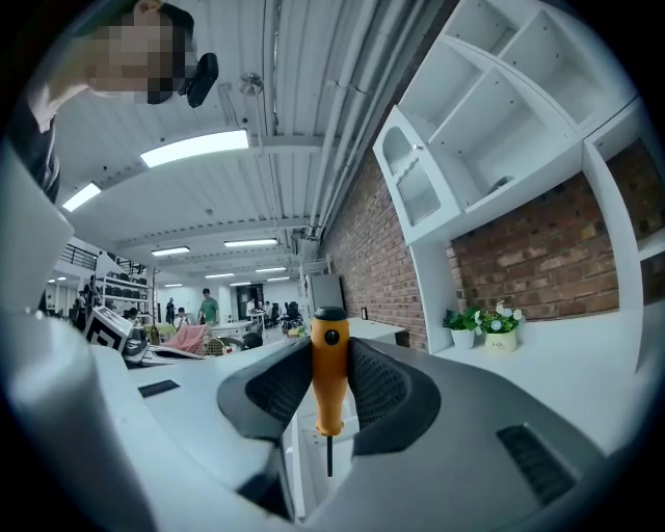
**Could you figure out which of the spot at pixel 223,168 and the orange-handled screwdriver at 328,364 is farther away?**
The spot at pixel 223,168.

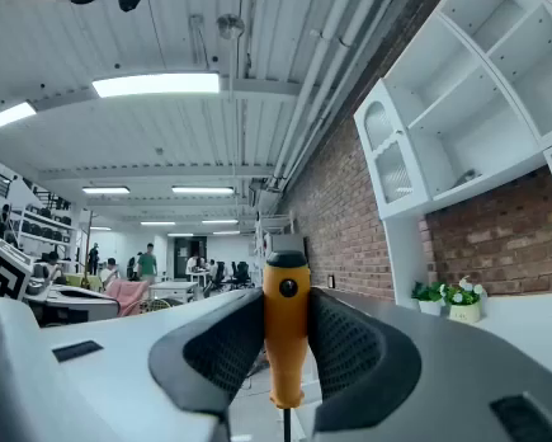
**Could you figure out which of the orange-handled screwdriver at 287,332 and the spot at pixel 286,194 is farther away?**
The spot at pixel 286,194.

